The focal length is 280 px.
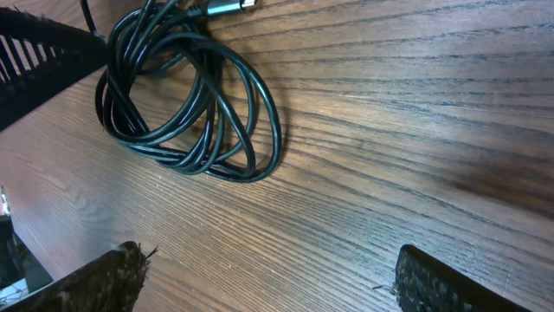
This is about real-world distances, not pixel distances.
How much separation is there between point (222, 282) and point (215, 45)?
0.176 metres

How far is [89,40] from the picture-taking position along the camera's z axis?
0.163 metres

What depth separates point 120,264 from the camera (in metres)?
0.079

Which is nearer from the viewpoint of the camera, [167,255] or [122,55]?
[122,55]

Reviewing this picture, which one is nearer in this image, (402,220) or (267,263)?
(402,220)

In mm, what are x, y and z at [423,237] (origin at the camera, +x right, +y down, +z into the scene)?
(66, 36, 123)

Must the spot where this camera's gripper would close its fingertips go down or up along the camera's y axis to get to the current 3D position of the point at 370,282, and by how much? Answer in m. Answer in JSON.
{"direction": "down", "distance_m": 0.031}

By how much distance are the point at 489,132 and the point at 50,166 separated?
543 millimetres

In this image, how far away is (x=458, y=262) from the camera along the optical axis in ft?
0.384

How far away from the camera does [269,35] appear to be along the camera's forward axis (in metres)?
0.149

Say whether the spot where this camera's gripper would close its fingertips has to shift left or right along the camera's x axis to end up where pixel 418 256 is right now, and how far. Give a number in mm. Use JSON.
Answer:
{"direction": "right", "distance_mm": 43}

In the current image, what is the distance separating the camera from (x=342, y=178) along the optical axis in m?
0.141

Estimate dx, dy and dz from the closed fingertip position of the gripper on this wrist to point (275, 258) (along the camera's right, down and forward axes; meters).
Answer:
(0.001, 0.032, 0.086)

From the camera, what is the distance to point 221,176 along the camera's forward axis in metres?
0.186

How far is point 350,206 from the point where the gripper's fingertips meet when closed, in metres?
0.061

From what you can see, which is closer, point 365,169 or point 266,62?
point 365,169

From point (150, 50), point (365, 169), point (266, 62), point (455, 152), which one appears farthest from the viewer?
point (150, 50)

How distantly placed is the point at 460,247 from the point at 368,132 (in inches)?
2.41

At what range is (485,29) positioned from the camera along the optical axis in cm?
9.7

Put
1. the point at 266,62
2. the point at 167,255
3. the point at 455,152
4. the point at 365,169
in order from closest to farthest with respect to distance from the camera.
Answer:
1. the point at 455,152
2. the point at 365,169
3. the point at 266,62
4. the point at 167,255

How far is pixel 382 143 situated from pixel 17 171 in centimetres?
73.7

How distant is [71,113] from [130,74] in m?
0.204

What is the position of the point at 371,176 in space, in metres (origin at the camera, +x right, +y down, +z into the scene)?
(0.046, 0.010, 0.132)

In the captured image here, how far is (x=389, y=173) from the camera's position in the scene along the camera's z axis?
0.127m

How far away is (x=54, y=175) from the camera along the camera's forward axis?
430mm

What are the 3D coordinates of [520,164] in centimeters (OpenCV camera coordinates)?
(8.7, 0.3, 9.9)

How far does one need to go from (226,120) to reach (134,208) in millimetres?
174
